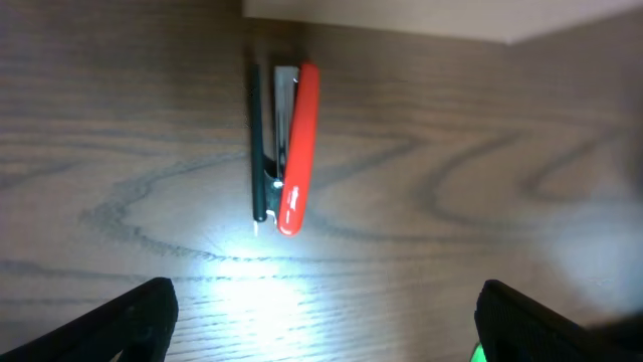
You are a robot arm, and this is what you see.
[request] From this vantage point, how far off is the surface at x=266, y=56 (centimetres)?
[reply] The surface at x=266, y=56 sits about 19.8 centimetres away.
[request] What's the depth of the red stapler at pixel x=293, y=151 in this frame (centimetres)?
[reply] I'd say 19.0 centimetres.
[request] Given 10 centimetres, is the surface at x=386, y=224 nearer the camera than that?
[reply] no
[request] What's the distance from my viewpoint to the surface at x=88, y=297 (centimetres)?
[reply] It's about 19.6 centimetres away.
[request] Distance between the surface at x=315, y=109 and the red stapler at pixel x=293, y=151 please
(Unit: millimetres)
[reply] Approximately 28 millimetres.
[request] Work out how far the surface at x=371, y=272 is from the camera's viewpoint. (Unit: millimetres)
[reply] Depth: 243 millimetres.
